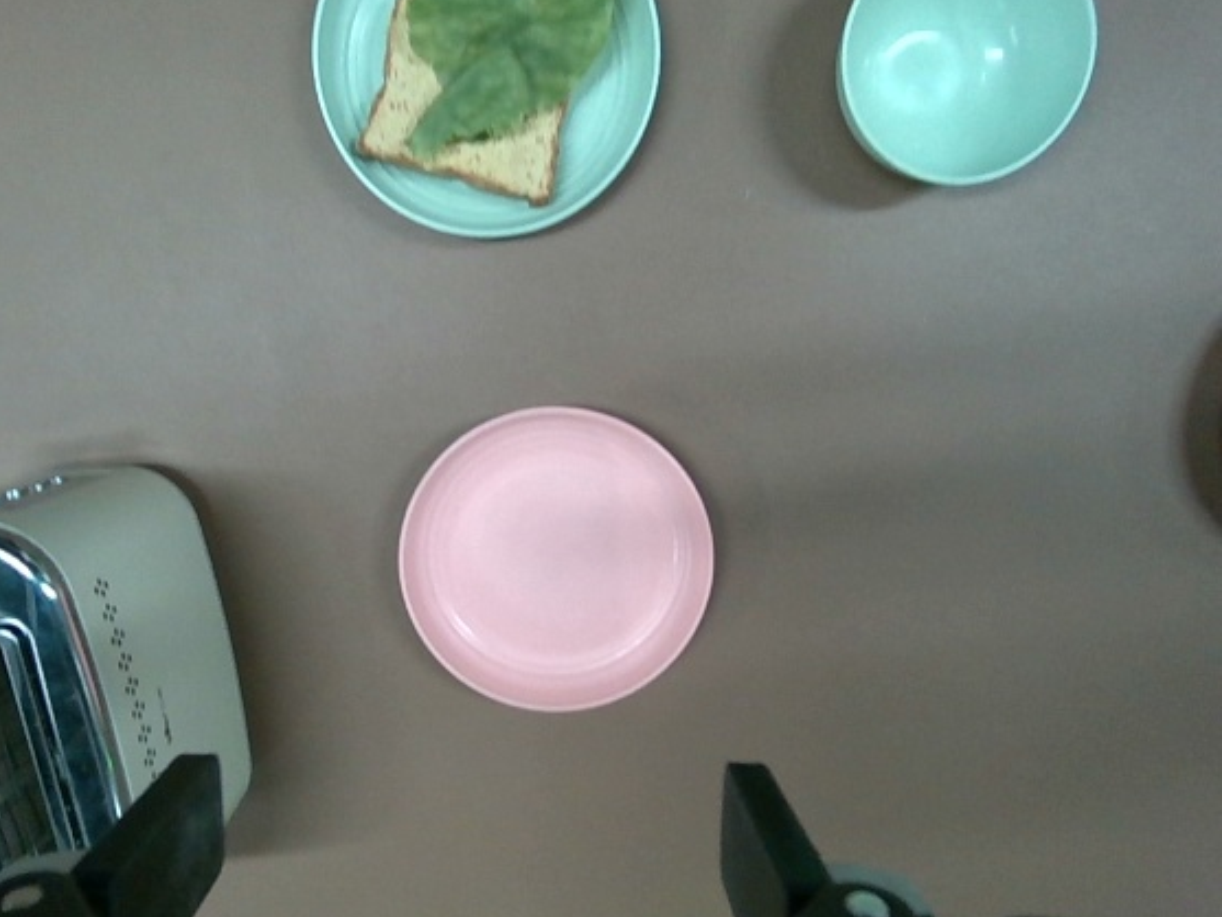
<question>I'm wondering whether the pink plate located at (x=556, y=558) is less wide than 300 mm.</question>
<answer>Yes.</answer>
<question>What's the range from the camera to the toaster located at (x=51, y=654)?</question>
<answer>About 391 mm.</answer>
